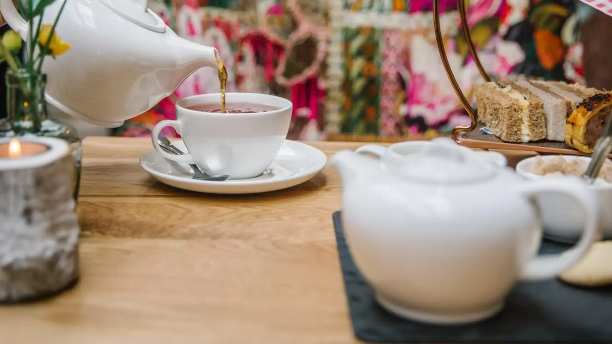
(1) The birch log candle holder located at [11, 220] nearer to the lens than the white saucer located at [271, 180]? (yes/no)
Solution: yes
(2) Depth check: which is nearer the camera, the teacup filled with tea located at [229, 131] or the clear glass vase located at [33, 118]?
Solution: the clear glass vase
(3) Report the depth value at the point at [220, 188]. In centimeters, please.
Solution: around 98.6 cm
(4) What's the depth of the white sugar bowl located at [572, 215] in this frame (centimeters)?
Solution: around 87.0 cm
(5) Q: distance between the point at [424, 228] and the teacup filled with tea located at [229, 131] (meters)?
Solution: around 0.294 m
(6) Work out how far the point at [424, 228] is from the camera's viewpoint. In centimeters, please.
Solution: around 72.2 cm
